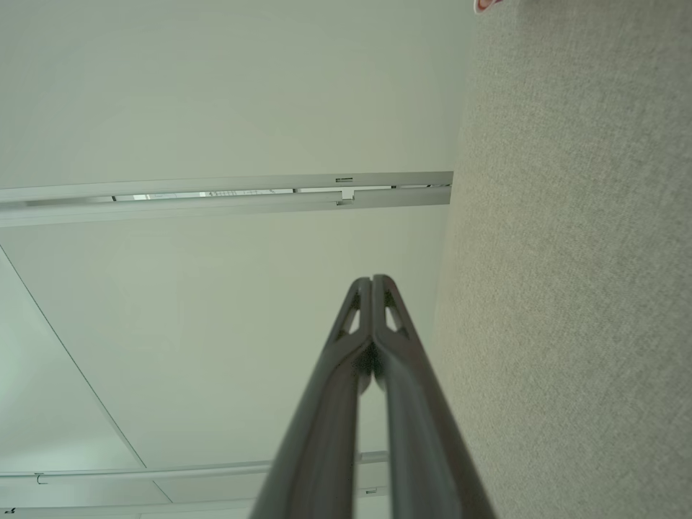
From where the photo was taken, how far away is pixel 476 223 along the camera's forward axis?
313mm

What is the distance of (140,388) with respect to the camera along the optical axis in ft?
3.192

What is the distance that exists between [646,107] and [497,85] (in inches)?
6.05

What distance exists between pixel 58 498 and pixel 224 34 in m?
1.613

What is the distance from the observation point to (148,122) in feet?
2.160

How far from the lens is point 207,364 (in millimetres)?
943

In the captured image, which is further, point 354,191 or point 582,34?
point 354,191

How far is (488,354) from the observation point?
0.959 feet

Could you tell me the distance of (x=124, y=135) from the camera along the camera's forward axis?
0.668 m

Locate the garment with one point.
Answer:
(486, 5)

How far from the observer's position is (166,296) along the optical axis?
0.831 m

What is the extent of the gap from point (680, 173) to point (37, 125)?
0.893 meters

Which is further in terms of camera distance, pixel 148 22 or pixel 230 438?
pixel 230 438

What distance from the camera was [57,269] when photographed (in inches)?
30.82

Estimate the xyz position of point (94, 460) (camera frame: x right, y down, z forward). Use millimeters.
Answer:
(-799, 640, 1133)

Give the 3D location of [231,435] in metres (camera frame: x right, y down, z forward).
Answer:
(-0.351, 0.540, 1.099)

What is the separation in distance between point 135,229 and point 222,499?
108.1 cm
